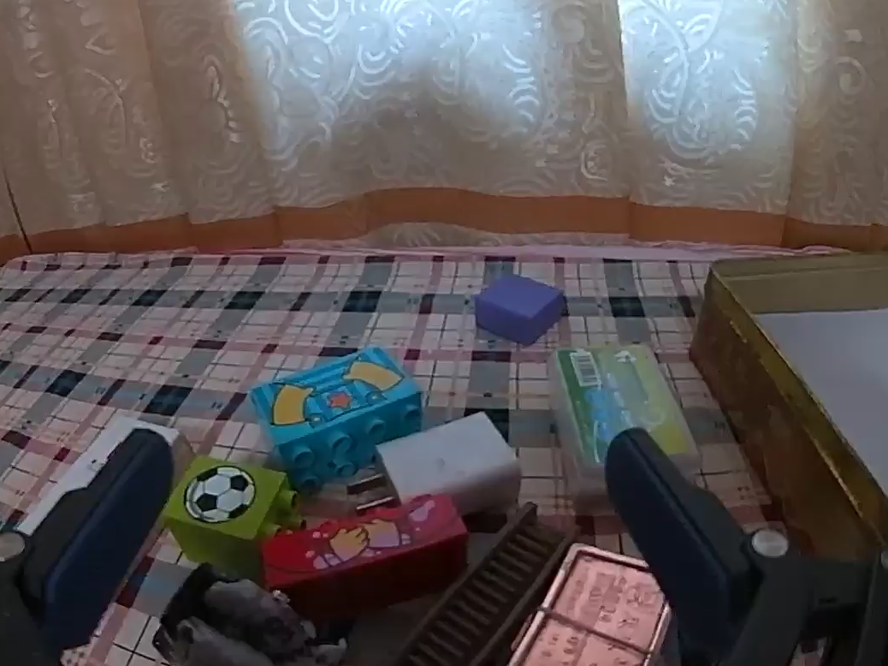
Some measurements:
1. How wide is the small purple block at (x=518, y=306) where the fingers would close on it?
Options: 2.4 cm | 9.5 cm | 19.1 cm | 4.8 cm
4.8 cm
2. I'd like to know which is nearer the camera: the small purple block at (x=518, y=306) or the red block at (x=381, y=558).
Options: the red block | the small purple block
the red block
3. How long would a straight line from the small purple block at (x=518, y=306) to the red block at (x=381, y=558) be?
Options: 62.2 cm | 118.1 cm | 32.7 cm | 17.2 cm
17.2 cm
